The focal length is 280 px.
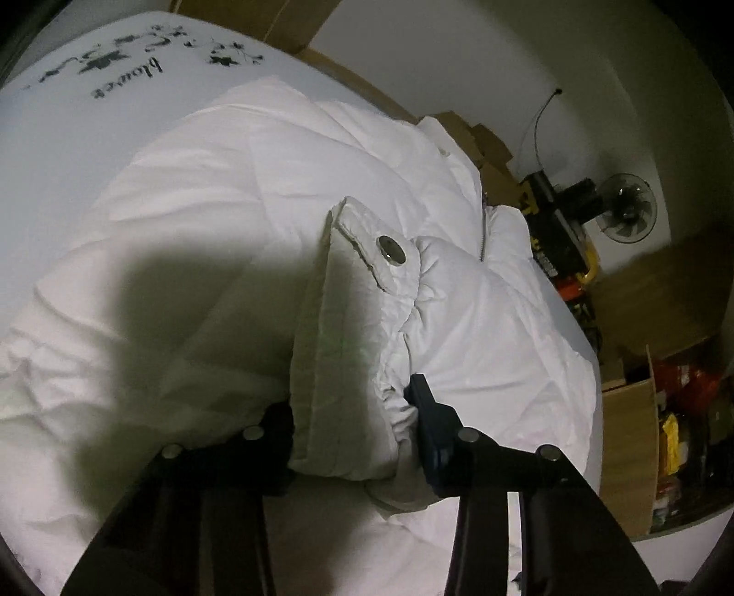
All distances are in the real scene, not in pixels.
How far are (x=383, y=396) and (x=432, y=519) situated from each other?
105 mm

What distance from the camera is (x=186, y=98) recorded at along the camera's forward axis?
0.123 meters

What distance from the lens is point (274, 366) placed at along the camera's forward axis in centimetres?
11.0

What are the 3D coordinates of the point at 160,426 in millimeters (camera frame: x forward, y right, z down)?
(76, -75, 44)

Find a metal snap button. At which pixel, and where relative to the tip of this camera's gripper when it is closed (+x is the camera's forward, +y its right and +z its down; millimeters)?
[391,250], offset (-2, 13, -61)

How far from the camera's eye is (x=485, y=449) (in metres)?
0.070

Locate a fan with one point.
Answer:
(626, 213)

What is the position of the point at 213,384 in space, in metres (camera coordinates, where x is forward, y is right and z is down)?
(0.094, -0.057, 0.030)

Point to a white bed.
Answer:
[55, 137]

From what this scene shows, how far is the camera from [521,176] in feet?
4.683

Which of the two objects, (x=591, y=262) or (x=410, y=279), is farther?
(x=591, y=262)

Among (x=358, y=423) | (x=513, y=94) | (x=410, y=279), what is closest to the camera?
(x=358, y=423)

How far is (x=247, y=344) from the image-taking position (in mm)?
106

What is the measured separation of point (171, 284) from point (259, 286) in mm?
39

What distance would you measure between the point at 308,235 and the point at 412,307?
2.55 inches

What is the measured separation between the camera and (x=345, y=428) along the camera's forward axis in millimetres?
86

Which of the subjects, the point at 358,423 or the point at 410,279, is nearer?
the point at 358,423

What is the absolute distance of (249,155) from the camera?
136 millimetres

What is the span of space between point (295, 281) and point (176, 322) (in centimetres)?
5.7

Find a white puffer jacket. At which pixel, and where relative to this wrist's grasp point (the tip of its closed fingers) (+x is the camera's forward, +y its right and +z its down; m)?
(238, 192), offset (-0.006, -0.063, -0.093)

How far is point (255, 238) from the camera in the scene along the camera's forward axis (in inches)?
4.83

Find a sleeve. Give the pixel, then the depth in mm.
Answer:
(348, 321), 103 mm
